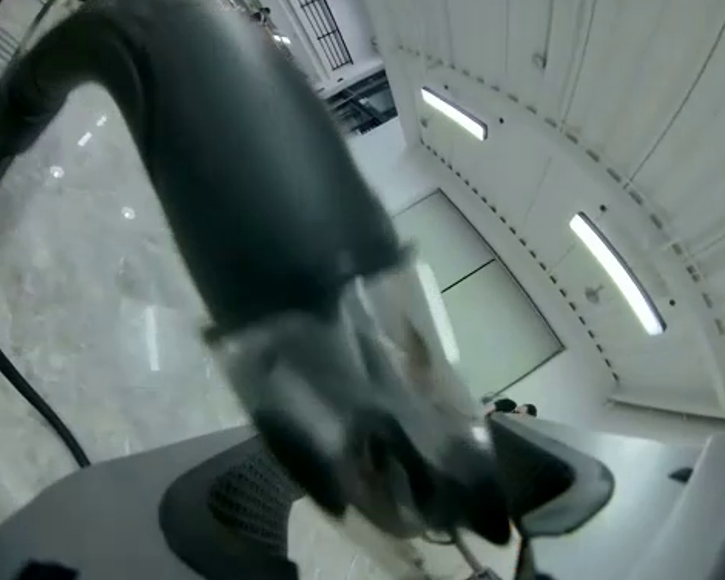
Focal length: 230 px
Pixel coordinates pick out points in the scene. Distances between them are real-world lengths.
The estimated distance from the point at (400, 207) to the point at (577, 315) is 3.42 m.
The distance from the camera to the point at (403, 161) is 4.41 m.
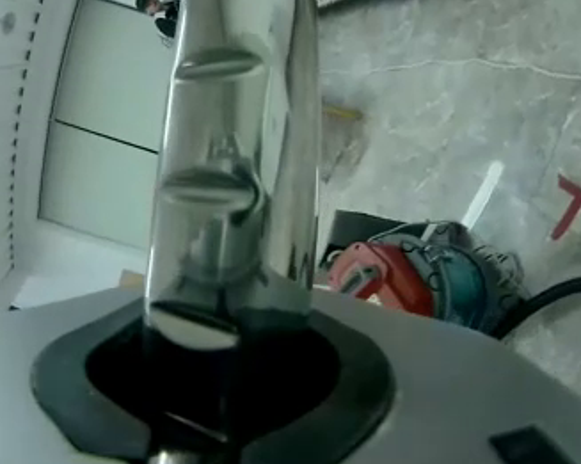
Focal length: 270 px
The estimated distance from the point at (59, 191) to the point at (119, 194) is 0.98 m.
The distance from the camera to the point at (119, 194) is 3.41 m.
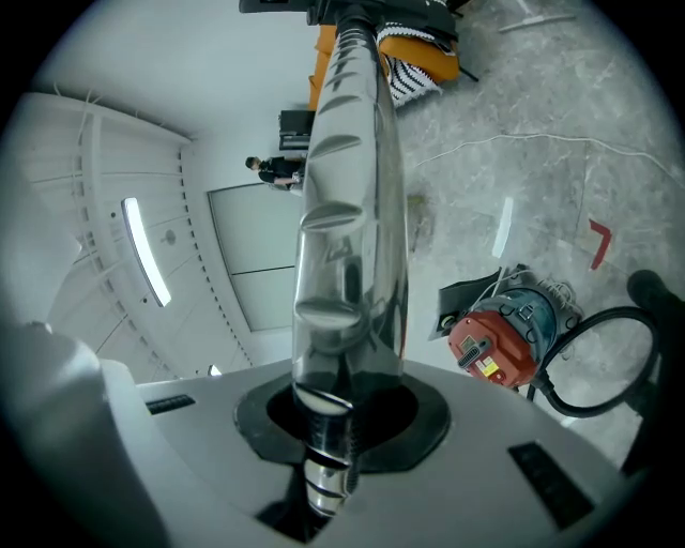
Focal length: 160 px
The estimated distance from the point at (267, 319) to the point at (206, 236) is 2.42 m.
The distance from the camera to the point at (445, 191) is 0.86 m.
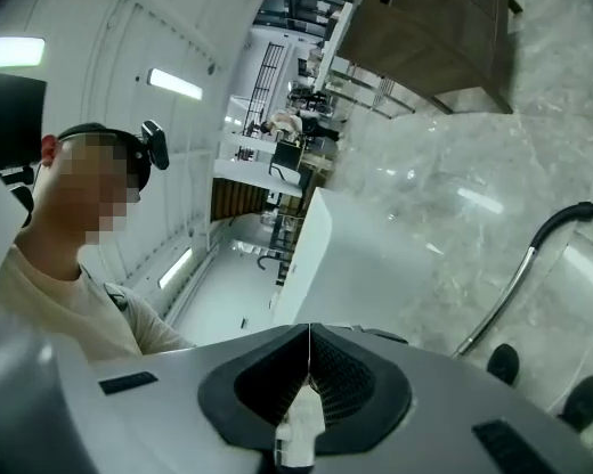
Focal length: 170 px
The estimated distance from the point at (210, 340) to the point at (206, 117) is 4.49 m.
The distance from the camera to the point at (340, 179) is 2.55 m.
